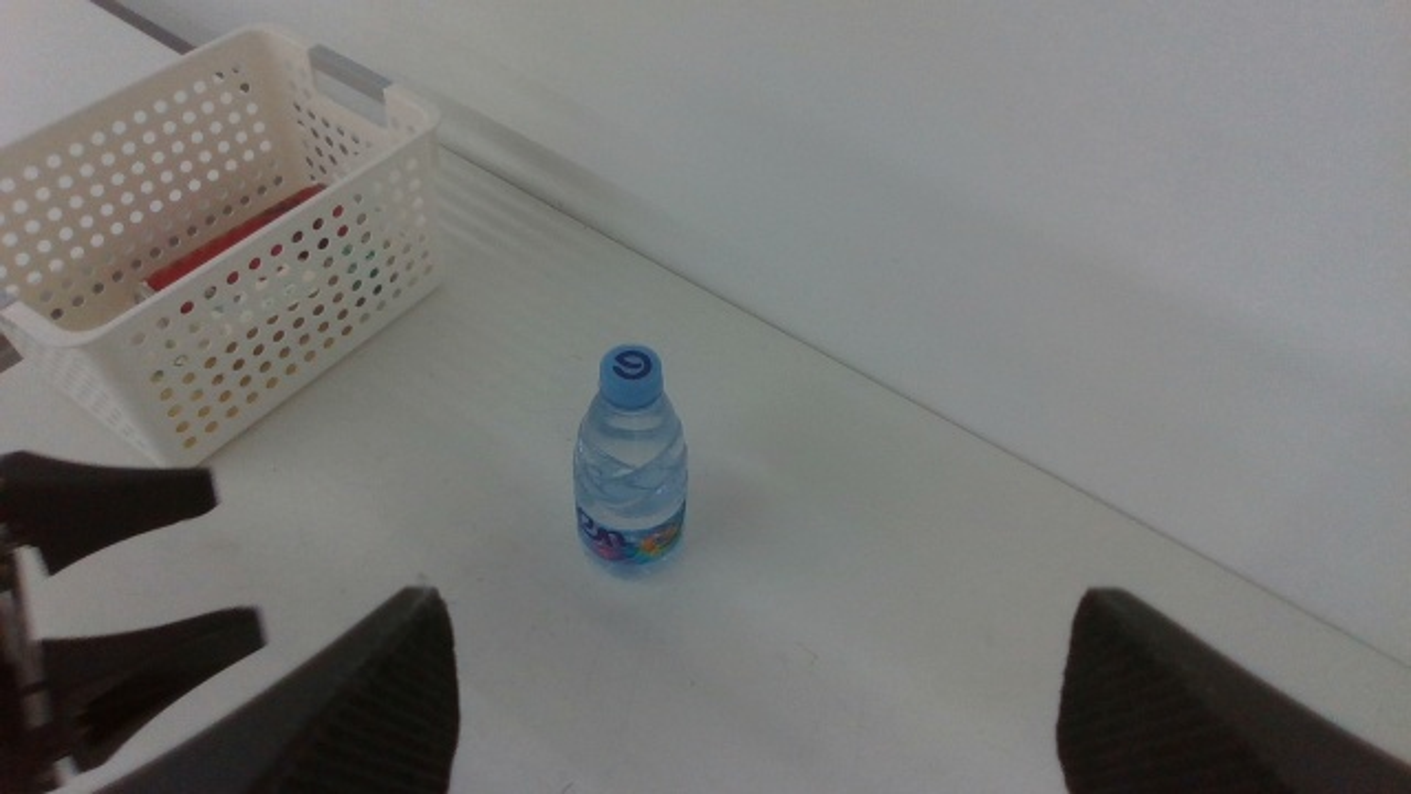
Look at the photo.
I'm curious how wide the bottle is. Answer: Probably around 5.9 centimeters.
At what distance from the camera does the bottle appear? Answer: I'd estimate 51.4 centimeters.
